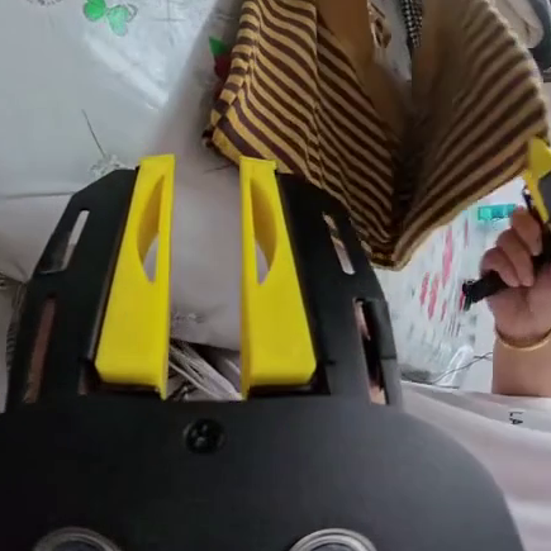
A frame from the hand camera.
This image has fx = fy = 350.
1. What distance is the spot at column 164, row 77 from the camera at?
Options: 0.191 meters | 0.107 meters
0.191 meters
2. What distance is the spot at column 71, row 71 from the camera at?
Options: 0.142 meters | 0.073 meters
0.142 meters
3. What distance is the spot at column 172, row 41 from the camera at?
Options: 0.066 meters | 0.039 meters | 0.189 meters | 0.111 meters
0.189 meters
4. What distance is the spot at column 120, row 27 from the camera at?
Options: 0.156 meters | 0.300 meters | 0.575 meters | 0.081 meters
0.156 meters
5. What distance is the spot at column 286, row 0 from the camera at?
Options: 0.243 meters | 0.497 meters
0.243 meters
